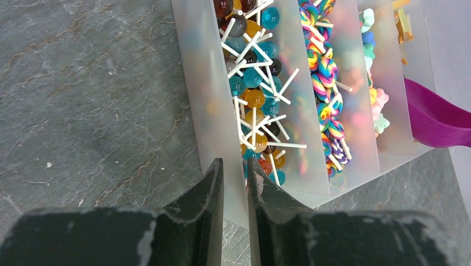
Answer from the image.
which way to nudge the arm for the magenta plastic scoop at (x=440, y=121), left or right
right
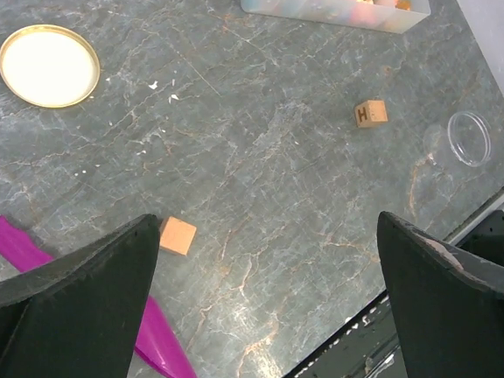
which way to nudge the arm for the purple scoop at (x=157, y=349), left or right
left
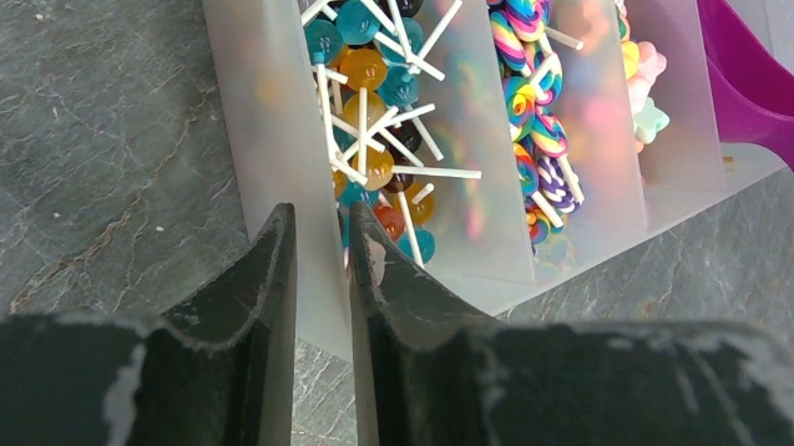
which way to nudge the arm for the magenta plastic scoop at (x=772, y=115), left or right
right
